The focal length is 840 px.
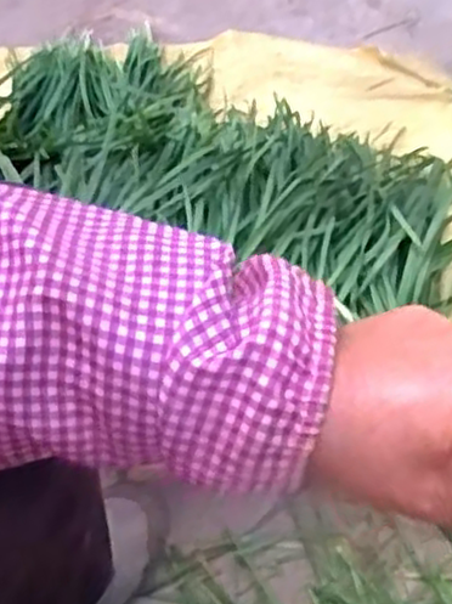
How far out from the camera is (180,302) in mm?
303

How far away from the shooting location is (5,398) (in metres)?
0.298

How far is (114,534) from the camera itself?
71.0cm

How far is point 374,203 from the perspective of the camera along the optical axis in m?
0.861

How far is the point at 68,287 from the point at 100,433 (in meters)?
0.058

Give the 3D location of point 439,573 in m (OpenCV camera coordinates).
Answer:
(0.181, 0.232, 0.735)

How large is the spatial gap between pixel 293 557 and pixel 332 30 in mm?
777

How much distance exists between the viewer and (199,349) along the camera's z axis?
0.955 feet

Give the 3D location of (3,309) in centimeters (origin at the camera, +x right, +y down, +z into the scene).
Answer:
(-8.1, 0.3, 30.1)

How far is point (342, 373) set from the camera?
30.6 cm

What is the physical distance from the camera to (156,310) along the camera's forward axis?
0.301 meters

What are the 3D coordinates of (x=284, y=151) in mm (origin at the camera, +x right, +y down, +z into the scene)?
(61, -160, 900)

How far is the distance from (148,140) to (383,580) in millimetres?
475

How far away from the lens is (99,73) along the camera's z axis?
106.4 centimetres

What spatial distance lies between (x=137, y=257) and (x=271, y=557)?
1.606ft

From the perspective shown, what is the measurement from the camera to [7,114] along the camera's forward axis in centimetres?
94.4
